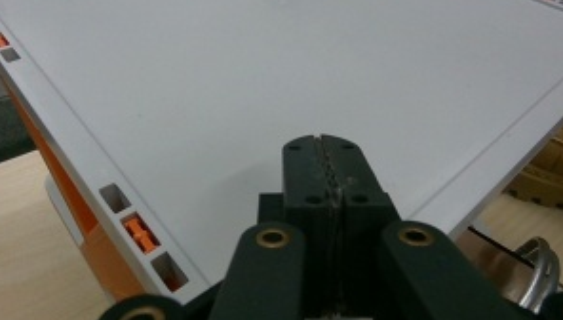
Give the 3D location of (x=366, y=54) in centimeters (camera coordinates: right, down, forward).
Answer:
(3.4, -4.3, 16.5)

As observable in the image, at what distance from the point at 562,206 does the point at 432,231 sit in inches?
13.51

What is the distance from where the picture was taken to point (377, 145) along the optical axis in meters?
0.11

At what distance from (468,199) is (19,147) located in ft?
4.50

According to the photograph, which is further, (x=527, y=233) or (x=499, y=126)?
(x=527, y=233)

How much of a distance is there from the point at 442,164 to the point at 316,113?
41 millimetres

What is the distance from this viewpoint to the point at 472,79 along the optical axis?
0.512ft

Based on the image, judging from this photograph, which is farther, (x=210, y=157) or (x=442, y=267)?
(x=210, y=157)

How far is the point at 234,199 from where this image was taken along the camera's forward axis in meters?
0.09

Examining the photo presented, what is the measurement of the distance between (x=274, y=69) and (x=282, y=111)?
0.03 meters

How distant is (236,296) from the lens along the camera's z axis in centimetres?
5.8

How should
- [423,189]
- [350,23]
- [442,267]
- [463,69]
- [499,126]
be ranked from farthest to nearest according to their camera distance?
1. [350,23]
2. [463,69]
3. [499,126]
4. [423,189]
5. [442,267]

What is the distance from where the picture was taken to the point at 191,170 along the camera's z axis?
0.10 meters

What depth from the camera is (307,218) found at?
0.07m

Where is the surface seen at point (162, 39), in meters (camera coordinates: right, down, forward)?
(-0.048, -0.049, 0.164)

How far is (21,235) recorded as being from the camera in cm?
29.3

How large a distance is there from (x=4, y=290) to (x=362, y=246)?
10.84 inches

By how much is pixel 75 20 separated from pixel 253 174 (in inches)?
4.86

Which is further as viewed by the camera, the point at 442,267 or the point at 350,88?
the point at 350,88

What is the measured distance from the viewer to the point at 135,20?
17.3cm

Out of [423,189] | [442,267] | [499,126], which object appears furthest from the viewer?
[499,126]

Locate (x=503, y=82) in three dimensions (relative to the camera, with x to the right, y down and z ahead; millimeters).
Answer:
(84, -29, 155)

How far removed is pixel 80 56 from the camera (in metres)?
0.15
